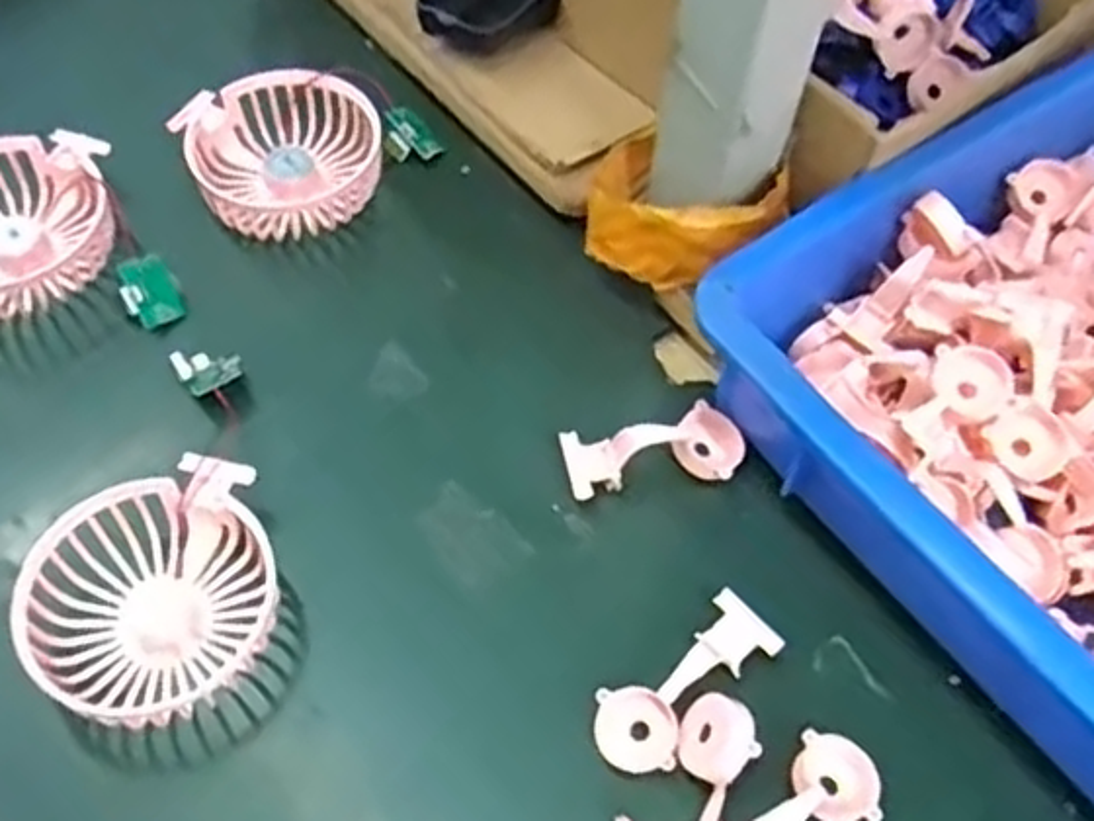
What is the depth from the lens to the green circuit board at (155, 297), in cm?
50.1
